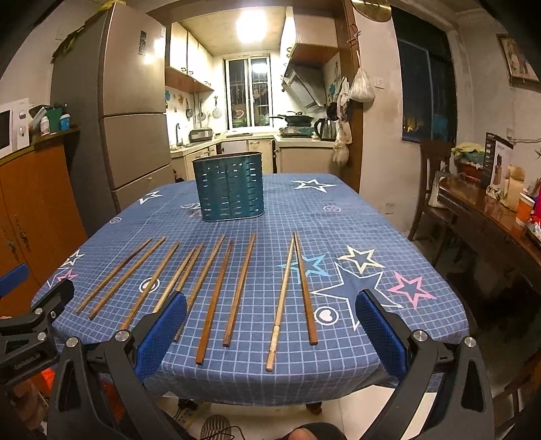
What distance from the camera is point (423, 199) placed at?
1.40 metres

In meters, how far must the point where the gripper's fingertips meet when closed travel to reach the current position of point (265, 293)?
0.14

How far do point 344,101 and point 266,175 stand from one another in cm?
96.4

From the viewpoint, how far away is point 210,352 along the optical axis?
184 millimetres

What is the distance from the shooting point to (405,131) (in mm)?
1247

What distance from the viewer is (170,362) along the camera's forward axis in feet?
0.55

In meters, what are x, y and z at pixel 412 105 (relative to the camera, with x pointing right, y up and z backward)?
(1.147, 1.010, -1.151)

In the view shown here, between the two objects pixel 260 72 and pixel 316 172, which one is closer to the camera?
pixel 316 172

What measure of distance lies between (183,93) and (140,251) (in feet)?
10.40

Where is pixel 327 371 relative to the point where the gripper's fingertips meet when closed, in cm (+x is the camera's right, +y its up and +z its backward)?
(5.3, -9.6, -2.9)

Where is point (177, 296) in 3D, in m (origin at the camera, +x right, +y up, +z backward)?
(-0.050, -0.036, -0.102)

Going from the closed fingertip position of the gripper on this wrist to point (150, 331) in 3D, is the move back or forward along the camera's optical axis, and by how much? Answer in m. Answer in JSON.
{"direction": "back", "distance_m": 0.059}

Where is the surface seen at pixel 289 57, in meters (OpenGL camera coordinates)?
(0.195, 1.708, -1.517)

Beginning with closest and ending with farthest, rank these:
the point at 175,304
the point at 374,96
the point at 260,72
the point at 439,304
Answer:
the point at 175,304 < the point at 439,304 < the point at 374,96 < the point at 260,72

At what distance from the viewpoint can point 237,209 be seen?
461mm

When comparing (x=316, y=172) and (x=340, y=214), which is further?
(x=316, y=172)

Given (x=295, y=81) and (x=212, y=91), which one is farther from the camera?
(x=212, y=91)

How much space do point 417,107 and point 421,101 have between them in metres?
0.09

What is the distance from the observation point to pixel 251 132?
3.21 meters

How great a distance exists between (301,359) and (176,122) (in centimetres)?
307.4

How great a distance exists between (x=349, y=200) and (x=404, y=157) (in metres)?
1.25

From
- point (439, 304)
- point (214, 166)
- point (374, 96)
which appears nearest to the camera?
point (439, 304)

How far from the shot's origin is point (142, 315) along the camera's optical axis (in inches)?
8.73

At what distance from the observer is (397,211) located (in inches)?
60.47

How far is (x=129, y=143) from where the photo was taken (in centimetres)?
80.0

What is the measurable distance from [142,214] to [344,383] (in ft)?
2.10

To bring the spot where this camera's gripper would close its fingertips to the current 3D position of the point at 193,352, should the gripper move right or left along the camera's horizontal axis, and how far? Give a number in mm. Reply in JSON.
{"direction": "left", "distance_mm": 81}
